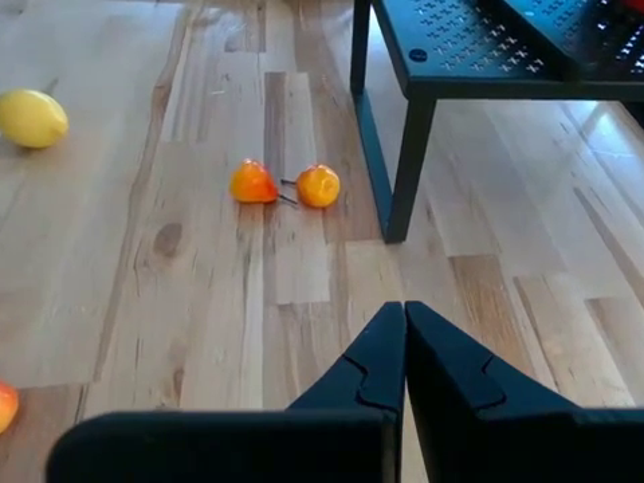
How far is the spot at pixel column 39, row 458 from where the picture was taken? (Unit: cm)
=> about 22.8 cm
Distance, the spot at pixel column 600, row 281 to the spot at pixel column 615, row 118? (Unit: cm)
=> about 23.4 cm
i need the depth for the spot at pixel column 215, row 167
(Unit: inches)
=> about 14.4 in
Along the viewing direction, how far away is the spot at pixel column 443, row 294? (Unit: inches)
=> about 11.5 in
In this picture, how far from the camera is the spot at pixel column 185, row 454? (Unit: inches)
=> about 1.4 in
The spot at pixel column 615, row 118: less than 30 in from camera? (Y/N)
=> Y
